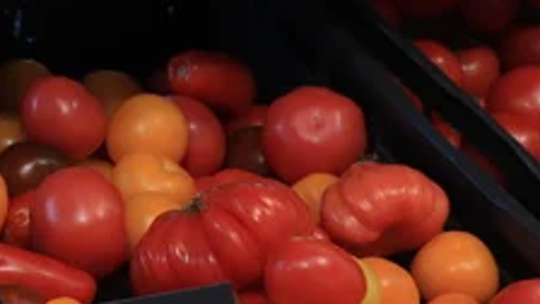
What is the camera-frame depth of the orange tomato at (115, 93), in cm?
272.5
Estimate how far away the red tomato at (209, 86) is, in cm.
272.9
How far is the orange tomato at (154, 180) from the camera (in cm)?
247.5
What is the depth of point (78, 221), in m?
2.301
